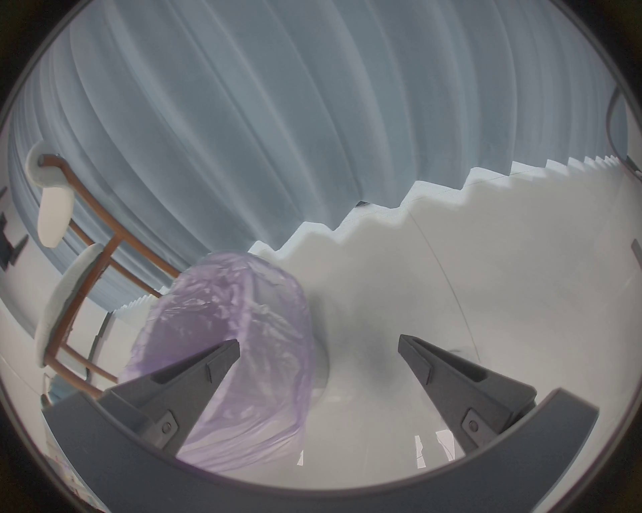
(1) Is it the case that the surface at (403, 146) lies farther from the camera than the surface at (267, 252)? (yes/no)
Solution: No
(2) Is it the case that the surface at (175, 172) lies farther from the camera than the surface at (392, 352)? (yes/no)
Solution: Yes
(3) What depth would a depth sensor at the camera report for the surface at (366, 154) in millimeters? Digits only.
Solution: 365
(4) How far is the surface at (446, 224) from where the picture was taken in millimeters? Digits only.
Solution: 378
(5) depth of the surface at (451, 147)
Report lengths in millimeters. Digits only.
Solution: 318
